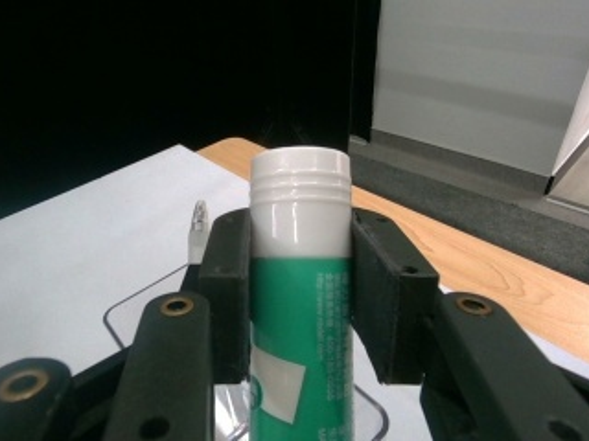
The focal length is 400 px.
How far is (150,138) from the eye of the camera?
112.2 cm

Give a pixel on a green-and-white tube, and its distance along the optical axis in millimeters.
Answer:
[299, 304], 87 millimeters

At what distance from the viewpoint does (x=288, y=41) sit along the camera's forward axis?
132.5cm

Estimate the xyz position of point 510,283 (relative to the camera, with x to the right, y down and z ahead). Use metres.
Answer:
(0.184, 0.054, 0.356)

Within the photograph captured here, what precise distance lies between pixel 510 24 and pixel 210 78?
39.33 inches

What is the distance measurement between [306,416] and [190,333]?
0.129 ft

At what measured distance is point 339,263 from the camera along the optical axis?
94 mm

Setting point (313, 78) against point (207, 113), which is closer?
point (207, 113)

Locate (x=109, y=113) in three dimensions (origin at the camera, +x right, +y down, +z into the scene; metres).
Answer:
(-0.480, -0.280, 0.998)

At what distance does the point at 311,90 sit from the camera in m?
1.371

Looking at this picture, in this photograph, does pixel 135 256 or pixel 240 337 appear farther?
pixel 135 256

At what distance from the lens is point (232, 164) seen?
1.816 feet

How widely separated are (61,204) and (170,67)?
758 mm

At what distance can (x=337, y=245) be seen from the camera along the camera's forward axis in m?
0.095

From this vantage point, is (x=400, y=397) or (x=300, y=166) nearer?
(x=300, y=166)

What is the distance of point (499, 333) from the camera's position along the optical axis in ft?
0.208

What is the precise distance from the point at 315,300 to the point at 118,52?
1.079 m

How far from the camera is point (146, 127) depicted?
1099 millimetres
